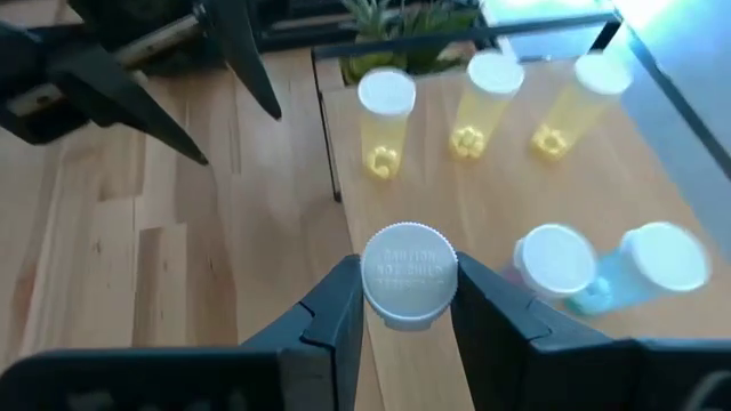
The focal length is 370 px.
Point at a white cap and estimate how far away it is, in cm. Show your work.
Pixel: (409, 257)
Edge pixels: (409, 223), (409, 330)
Size in the image = 330 - 223 = 107 px
Physical size: about 2.8 cm
Depth = focal length * physical size / size in the image = 370 * 2.8 / 107 = 9.7 cm
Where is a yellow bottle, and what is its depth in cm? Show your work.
Pixel: (589, 95)
Edge pixels: (542, 155), (612, 60)
Size in the image = sqrt((612 - 542)^2 + (155 - 60)^2) = 118 px
Physical size: about 6.1 cm
Depth = focal length * physical size / size in the image = 370 * 6.1 / 118 = 19.1 cm
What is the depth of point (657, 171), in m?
0.221
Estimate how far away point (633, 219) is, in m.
0.206
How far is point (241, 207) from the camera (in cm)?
36.6
